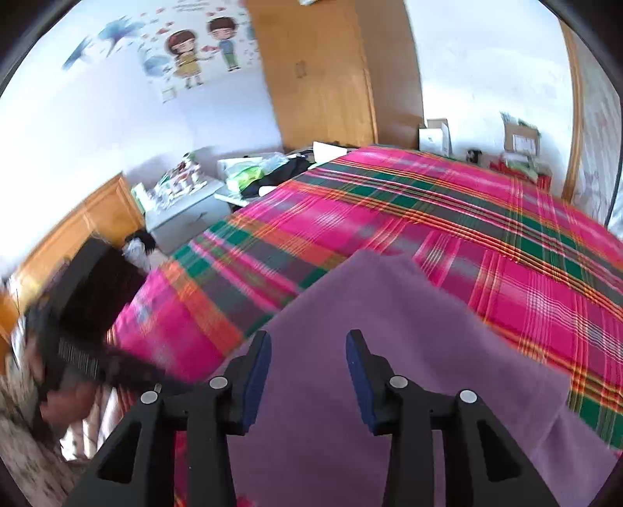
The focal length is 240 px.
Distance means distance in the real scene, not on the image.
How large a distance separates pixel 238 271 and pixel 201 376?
0.144 m

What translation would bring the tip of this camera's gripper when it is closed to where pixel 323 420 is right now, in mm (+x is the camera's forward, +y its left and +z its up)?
(4, -8, -59)

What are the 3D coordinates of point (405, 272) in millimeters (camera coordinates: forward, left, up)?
(191, -81, 0)

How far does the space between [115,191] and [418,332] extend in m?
1.369

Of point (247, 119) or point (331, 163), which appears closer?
point (331, 163)

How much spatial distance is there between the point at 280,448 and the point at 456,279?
0.719 feet

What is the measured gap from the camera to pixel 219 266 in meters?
0.314

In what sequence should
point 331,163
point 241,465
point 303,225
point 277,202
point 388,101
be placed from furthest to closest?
point 388,101 > point 331,163 > point 277,202 > point 303,225 > point 241,465

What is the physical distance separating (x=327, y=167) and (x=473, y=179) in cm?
31.7

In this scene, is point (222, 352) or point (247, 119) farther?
point (247, 119)

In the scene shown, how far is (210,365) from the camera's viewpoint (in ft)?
0.663

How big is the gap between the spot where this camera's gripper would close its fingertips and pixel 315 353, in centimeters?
4.2

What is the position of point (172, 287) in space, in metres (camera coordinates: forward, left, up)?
(0.307, 0.199, -0.021)

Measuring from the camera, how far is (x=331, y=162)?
20.22 inches

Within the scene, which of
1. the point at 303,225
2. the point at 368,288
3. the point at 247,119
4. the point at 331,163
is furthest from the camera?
the point at 247,119

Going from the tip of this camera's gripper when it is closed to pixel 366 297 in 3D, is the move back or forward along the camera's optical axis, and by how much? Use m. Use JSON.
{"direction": "forward", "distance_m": 0.057}

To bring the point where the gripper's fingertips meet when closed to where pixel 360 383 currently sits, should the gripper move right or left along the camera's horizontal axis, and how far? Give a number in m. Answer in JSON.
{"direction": "right", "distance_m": 0.018}

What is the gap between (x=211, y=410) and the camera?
62 millimetres

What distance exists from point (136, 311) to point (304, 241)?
27.1cm

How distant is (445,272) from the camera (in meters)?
0.223

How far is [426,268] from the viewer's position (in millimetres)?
232

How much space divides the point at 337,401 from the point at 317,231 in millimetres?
229

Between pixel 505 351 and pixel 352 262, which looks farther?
pixel 352 262

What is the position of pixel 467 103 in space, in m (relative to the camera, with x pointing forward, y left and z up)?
(0.865, -0.890, 0.954)

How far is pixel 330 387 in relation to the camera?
0.147m

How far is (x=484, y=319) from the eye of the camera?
6.73 inches

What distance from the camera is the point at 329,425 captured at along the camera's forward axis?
0.130m
